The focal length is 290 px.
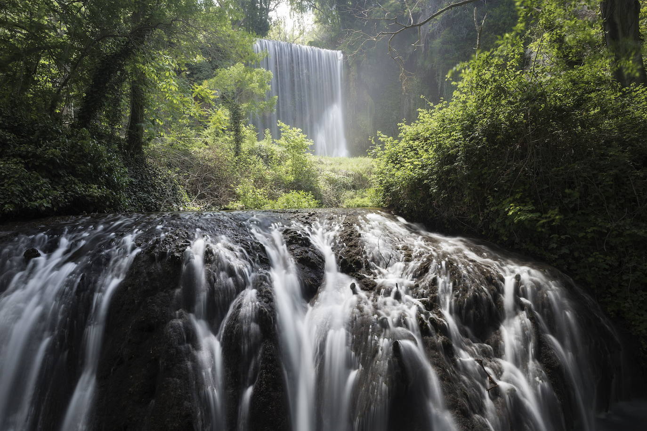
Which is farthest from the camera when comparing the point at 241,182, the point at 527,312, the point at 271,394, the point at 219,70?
the point at 219,70

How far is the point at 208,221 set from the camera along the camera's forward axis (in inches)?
197

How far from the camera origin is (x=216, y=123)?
1248cm

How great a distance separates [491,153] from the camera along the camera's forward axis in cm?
510

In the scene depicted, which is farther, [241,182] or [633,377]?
[241,182]

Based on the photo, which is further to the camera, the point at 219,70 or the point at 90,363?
the point at 219,70

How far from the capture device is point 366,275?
4.40 meters

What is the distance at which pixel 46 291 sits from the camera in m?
3.34

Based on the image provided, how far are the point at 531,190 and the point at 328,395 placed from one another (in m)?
4.40

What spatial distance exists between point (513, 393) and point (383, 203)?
17.3 feet

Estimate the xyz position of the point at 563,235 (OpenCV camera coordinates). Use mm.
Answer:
(3676, 299, 4410)

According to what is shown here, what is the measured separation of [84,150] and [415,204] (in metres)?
7.10

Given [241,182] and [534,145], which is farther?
[241,182]

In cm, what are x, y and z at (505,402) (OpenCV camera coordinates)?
(189, 194, 299)

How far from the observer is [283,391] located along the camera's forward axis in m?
3.03

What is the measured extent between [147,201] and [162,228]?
4.39m

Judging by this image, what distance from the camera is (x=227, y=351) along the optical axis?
3.16m

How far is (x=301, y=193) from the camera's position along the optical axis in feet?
36.3

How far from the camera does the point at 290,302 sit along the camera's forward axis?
3.88m

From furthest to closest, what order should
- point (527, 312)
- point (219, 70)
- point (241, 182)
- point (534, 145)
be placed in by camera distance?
point (219, 70), point (241, 182), point (534, 145), point (527, 312)

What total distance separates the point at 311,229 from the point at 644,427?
499cm

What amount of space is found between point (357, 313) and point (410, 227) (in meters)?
3.20

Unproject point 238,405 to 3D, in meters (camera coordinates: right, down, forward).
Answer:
(-0.86, 1.92, 2.91)
